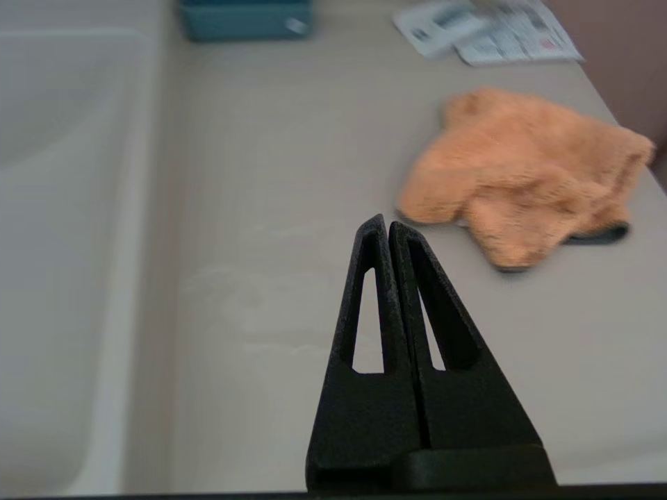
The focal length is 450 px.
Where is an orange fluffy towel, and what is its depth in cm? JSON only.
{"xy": [528, 169], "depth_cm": 29.8}
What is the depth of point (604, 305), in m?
0.297
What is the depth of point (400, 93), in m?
0.386
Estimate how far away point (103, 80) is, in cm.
31.3
